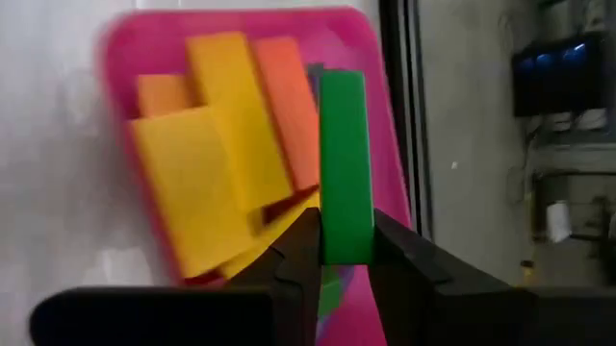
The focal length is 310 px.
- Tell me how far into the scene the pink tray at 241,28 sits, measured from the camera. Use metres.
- 0.133 metres
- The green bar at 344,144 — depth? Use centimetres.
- 9.2 centimetres
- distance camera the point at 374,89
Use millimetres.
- 170 millimetres
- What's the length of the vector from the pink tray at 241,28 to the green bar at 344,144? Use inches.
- 3.0 inches
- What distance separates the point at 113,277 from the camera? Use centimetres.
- 15.6 centimetres
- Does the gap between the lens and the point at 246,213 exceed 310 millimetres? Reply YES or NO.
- NO
